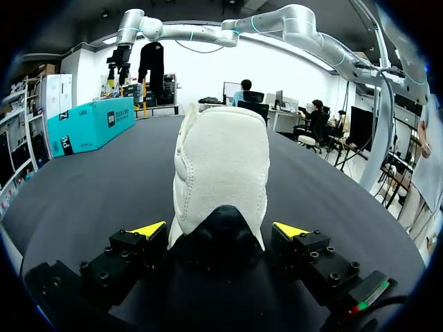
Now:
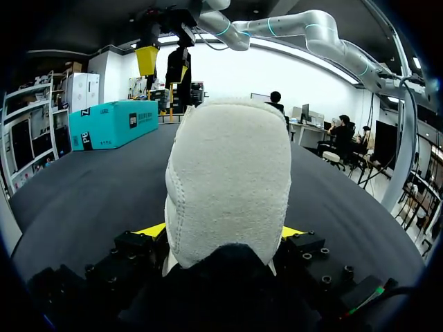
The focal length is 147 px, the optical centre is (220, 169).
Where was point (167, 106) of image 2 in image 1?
[140, 101]
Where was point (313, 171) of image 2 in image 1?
[290, 155]
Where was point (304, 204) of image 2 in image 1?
[285, 186]
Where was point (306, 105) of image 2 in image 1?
[280, 91]
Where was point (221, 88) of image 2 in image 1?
[194, 79]
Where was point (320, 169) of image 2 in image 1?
[298, 155]
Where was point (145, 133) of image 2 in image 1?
[123, 131]
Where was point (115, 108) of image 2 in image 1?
[93, 109]
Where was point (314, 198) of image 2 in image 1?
[293, 180]
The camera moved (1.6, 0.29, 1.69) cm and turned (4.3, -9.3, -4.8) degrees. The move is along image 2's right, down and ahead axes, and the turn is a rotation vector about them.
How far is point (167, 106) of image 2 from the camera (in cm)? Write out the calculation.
Same point in image 1: (140, 101)
Lens distortion: too large to triangulate
Depth: about 254.9 cm
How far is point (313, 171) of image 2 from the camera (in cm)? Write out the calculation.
Same point in image 1: (290, 155)
Lens distortion: too large to triangulate
Depth: about 30.4 cm
